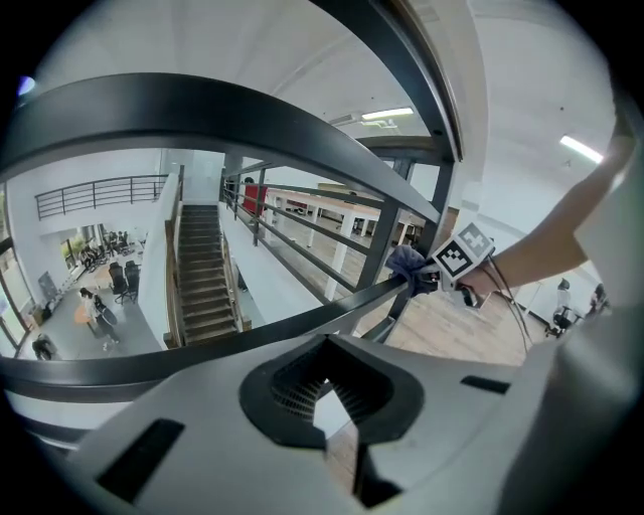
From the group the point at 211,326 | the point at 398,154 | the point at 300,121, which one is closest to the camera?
the point at 300,121

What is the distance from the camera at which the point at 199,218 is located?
391.7 cm

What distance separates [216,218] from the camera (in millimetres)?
4252

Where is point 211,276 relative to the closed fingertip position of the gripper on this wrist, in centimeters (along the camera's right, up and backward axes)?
(-294.5, -40.2, -330.7)

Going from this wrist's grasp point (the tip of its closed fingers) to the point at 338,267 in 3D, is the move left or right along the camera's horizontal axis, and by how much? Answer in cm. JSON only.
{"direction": "right", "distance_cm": 9.1}

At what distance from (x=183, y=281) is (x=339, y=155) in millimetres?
4501

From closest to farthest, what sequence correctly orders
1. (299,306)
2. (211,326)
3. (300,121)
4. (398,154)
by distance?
(300,121), (398,154), (299,306), (211,326)

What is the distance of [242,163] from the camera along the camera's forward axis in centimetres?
582.3

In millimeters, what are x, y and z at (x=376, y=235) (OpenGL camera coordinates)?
(186, 82, -522)

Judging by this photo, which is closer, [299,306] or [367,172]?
[367,172]

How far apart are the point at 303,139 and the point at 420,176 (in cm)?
450.7

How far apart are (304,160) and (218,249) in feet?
15.627

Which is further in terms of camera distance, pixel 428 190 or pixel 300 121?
pixel 428 190

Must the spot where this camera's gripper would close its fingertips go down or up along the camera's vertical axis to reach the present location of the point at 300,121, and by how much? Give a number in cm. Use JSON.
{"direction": "up", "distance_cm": 22.6}

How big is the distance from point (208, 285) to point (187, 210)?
8.874 ft

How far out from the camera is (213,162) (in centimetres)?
498.9

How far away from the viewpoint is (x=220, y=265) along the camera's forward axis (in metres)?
3.685

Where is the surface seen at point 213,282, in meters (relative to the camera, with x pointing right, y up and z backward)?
(-2.843, -0.604, -3.375)

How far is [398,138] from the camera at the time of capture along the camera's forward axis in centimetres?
39.0

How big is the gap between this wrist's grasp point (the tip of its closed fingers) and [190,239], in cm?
512.6

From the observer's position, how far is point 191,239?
3495 mm

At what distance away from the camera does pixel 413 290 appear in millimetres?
363

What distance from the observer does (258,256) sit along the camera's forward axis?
1.478m

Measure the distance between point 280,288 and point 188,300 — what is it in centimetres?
344.5

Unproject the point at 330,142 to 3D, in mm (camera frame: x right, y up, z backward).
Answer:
(7, 139, -155)

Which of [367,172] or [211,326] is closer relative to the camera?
[367,172]

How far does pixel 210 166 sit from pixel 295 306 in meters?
7.484
